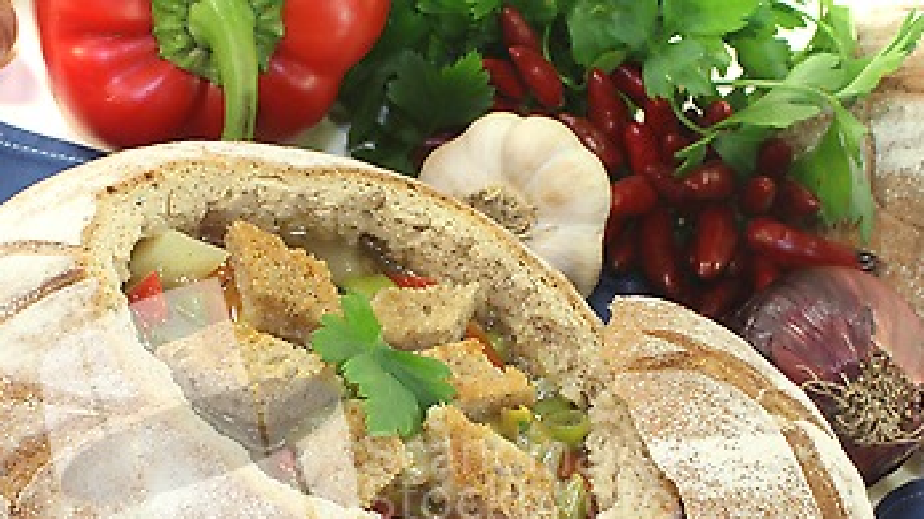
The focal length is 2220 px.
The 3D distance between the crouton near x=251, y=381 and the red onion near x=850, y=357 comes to 21.4 centimeters.
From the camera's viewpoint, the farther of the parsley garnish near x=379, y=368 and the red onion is the red onion.
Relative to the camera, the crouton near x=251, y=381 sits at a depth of 55.7 centimeters.
